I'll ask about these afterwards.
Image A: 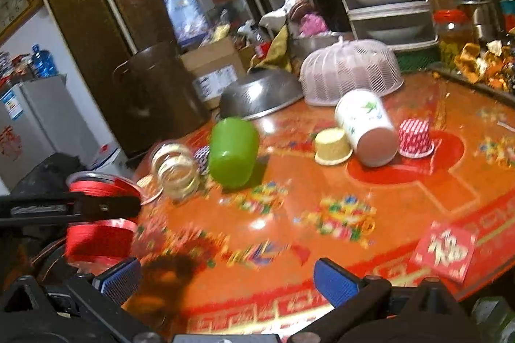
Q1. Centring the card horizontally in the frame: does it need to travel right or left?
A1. left

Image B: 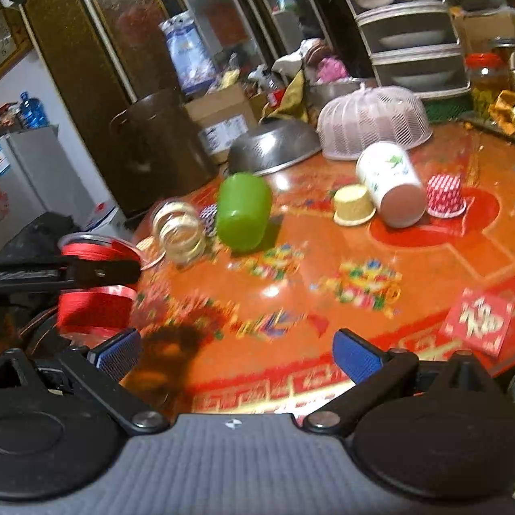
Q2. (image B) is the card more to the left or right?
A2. right

